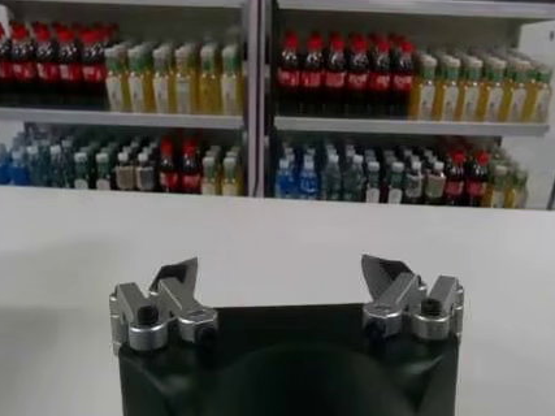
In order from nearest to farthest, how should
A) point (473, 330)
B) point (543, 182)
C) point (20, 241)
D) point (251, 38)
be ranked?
1. point (473, 330)
2. point (20, 241)
3. point (251, 38)
4. point (543, 182)

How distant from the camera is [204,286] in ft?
1.349

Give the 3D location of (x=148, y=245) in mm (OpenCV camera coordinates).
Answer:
(-142, 41, 475)

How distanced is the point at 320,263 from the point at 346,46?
1.028 m

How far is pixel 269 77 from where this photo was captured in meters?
1.224

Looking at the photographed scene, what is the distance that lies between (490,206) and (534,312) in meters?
1.116

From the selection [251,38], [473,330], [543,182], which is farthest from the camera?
[543,182]

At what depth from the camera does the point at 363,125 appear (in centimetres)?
130.9

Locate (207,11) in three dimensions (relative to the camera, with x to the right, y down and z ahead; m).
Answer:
(-0.246, -0.689, 1.480)

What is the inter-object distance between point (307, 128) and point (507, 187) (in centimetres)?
68.7

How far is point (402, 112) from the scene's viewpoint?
52.98 inches

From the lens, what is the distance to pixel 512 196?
4.512 ft

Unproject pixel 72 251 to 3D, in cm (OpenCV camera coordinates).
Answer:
(-21.8, 4.6, 45.9)

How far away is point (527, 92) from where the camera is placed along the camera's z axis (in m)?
1.272

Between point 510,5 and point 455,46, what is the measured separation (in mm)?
344

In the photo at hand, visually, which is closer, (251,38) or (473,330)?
(473,330)

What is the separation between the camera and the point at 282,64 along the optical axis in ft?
4.251

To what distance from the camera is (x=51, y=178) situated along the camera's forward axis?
1.432 m

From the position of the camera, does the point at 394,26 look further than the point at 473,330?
Yes

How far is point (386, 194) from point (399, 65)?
414mm

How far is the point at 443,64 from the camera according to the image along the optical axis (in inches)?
50.93

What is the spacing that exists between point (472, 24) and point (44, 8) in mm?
1521

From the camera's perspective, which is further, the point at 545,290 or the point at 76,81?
the point at 76,81
